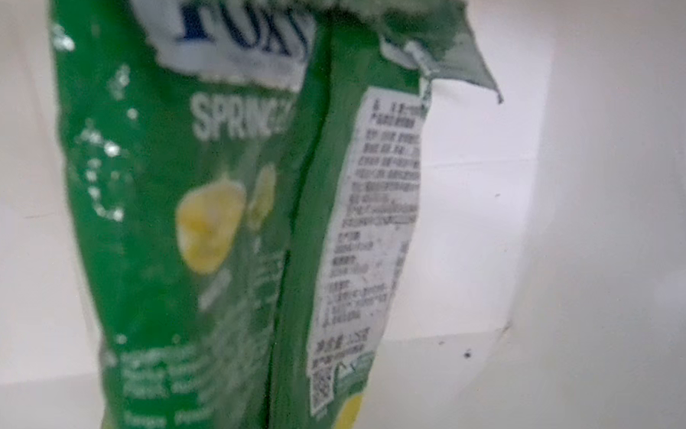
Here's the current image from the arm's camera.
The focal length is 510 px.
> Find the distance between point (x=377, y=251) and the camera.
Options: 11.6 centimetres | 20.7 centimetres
11.6 centimetres
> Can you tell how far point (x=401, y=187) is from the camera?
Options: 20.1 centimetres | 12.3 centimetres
12.3 centimetres
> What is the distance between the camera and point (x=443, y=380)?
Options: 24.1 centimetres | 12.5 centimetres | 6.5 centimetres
24.1 centimetres
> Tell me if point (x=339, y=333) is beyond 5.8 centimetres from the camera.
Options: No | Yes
Yes
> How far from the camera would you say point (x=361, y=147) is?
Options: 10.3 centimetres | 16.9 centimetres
10.3 centimetres
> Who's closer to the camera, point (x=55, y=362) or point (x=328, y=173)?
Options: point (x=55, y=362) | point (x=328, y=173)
point (x=328, y=173)
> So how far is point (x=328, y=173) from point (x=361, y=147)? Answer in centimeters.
1.2 centimetres
